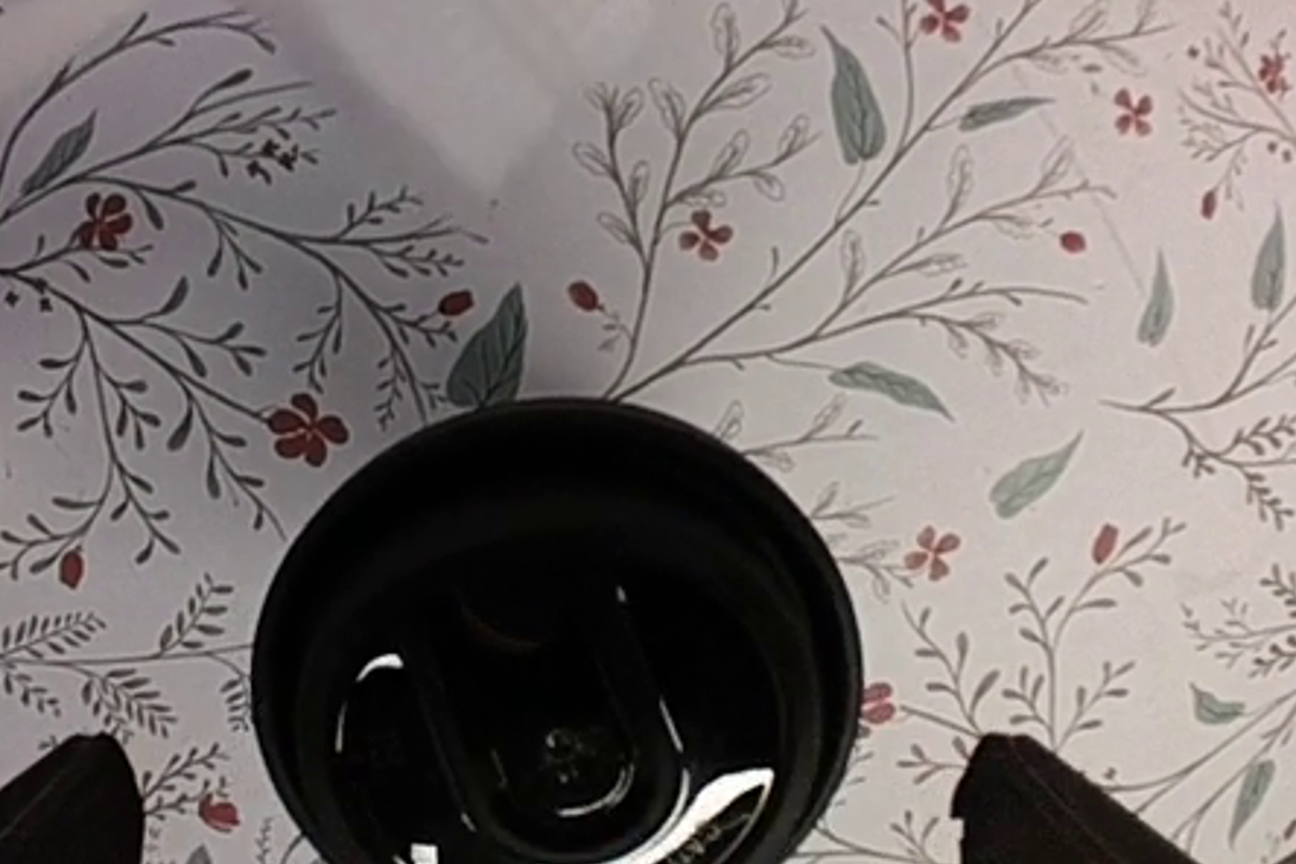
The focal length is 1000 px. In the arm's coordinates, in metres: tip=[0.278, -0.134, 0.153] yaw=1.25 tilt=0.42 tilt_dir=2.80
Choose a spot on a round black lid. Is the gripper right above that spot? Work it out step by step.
Round black lid: at (558, 664)
Going straight down, the gripper lands at: (548, 697)
Offset right in the picture ≈ 0.001 m
Offset up in the picture ≈ 0.006 m
Picture right, in the arm's axes = (cos(yaw), sin(yaw)) = (cos(1.25), sin(1.25)) = (0.315, 0.949)
Picture up, in the arm's axes = (-sin(yaw), cos(yaw)) = (-0.949, 0.315)
Move = offset right × picture right + offset up × picture up = 0.001 × (0.315, 0.949) + 0.006 × (-0.949, 0.315) = (-0.005, 0.003) m
New position = tip + move = (0.278, -0.134) + (-0.005, 0.003) = (0.273, -0.131) m
Distance to move = √((-0.005)² + 0.003²) = 0.006 m
Lined up (within 0.02 m)? 0.006 < 0.02, so yes
